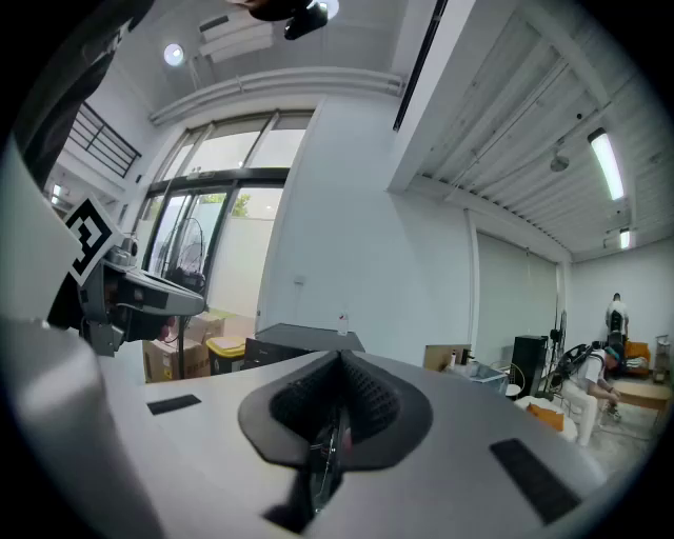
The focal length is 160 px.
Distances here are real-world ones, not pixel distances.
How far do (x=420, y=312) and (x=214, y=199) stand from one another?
130.02 inches

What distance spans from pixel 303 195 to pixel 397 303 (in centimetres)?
160.6

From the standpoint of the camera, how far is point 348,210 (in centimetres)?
174.4

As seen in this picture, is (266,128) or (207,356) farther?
(266,128)

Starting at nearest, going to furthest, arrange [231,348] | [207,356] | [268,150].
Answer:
1. [231,348]
2. [207,356]
3. [268,150]

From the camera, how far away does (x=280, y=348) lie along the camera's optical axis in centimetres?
70.4

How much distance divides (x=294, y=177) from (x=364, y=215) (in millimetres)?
1015

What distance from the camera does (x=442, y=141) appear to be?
1251 mm

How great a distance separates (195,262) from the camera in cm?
183.6

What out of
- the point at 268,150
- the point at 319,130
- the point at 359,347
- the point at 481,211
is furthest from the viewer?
the point at 268,150

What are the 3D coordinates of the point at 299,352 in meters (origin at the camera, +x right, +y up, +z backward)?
(-0.193, -0.399, -0.701)

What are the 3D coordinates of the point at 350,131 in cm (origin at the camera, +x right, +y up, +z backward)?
(15.7, 215.7, -204.5)

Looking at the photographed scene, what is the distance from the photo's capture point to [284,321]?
58.24 inches

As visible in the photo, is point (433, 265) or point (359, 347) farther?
point (433, 265)

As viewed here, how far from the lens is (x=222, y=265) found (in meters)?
1.888

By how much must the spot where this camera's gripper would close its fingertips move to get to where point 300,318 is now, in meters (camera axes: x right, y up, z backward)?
(-0.376, -0.431, -1.387)

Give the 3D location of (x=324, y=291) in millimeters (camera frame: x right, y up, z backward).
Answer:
(-150, -221, -1558)

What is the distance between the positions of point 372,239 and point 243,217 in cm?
181.3

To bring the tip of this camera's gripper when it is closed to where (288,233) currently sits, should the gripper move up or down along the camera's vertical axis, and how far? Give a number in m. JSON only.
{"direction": "up", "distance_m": 0.439}

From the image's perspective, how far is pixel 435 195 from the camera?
71.85 inches

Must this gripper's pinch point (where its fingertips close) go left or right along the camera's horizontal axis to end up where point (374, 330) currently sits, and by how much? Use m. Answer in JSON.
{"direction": "right", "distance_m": 0.345}

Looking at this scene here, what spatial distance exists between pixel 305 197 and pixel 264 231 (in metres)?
0.734

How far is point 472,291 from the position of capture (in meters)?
1.638

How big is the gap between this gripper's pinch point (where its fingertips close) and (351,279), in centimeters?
149.2

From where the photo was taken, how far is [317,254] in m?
1.629

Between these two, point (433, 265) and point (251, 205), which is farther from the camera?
point (251, 205)

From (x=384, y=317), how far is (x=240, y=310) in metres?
1.718
